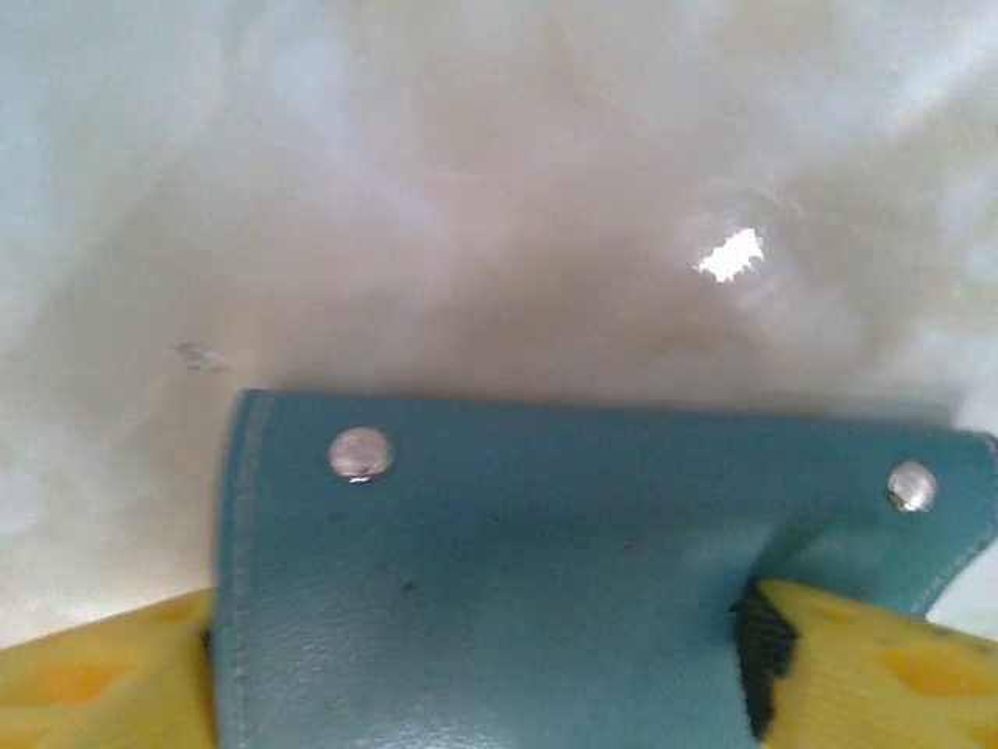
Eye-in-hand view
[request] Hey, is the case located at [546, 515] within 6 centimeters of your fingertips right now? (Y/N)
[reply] Y.
